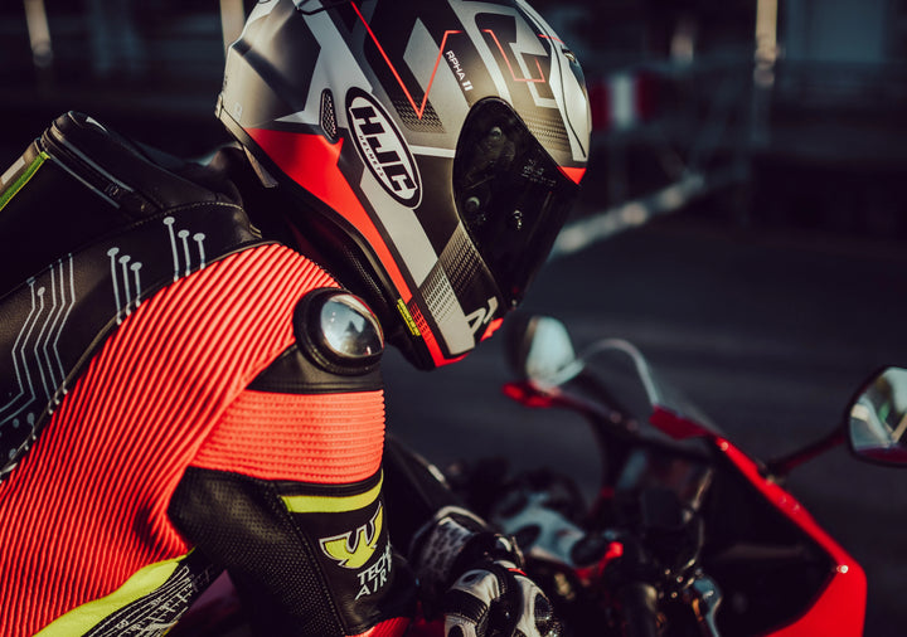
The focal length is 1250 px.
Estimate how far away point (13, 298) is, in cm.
82.7
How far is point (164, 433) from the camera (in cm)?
77.9
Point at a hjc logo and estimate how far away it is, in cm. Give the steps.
Pixel: (383, 149)
Opposite edges: (352, 90), (415, 207)
Span in pixels = √((415 - 352)² + (207 - 90)²) = 133 px
Real span ≈ 9.8 cm
Distance = focal length · real span / span in pixels = 1250 · 9.8 / 133 = 92.1 cm
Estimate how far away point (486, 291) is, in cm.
99.7
